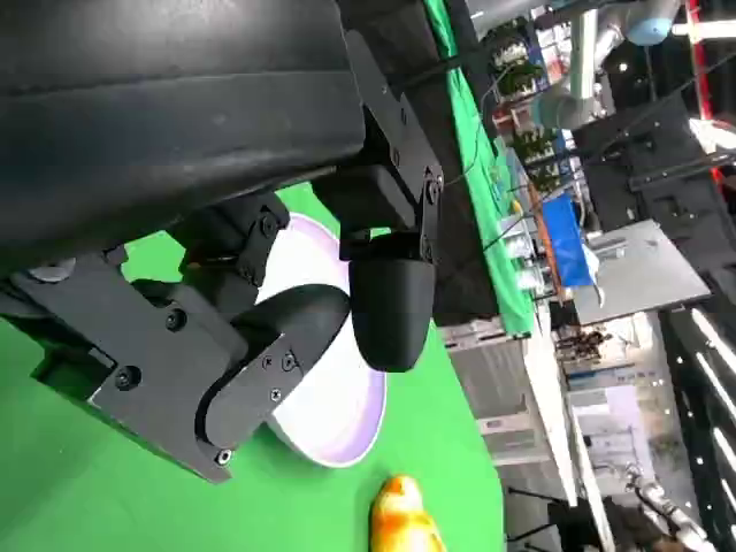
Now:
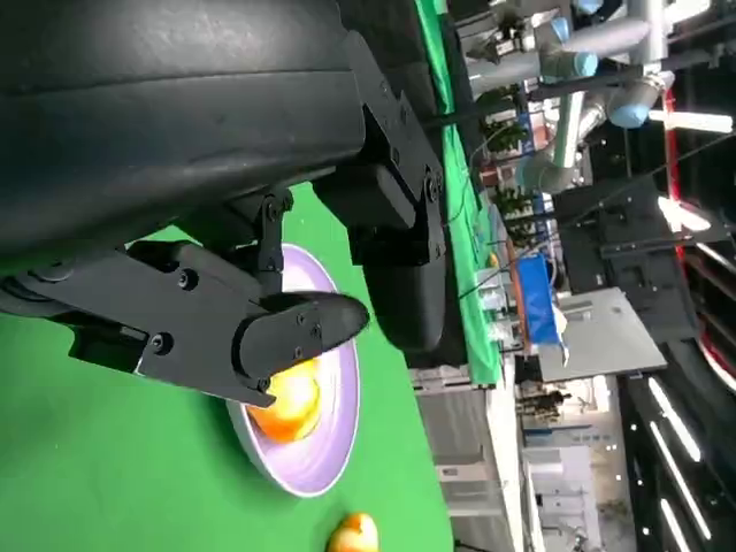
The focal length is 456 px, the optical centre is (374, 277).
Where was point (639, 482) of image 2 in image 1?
[690, 414]
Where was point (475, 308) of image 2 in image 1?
[502, 258]
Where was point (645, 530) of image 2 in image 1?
[699, 460]
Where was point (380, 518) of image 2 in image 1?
[422, 478]
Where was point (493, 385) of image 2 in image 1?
[529, 334]
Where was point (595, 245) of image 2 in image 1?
[622, 178]
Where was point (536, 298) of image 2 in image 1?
[565, 241]
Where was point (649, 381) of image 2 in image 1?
[692, 312]
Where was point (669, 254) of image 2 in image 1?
[705, 178]
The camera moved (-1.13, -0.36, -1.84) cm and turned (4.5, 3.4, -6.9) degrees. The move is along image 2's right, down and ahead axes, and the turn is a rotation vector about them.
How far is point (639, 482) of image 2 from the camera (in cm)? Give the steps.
In image 1: (690, 414)
Lens distortion: small
Corrected for the turn = (690, 414) rotated by (-4.5, -3.4, 6.9) degrees = (640, 484)
Shift in y = 484 - 482 = 2 px, too small to triangulate
Depth ≈ 454.7 cm
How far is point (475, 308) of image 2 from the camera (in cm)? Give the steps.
In image 1: (502, 258)
Lens distortion: small
Corrected for the turn = (502, 258) rotated by (-4.5, -3.4, 6.9) degrees = (473, 307)
Shift in x = 473 - 475 = -2 px, too small to triangulate
Depth ≈ 112.8 cm
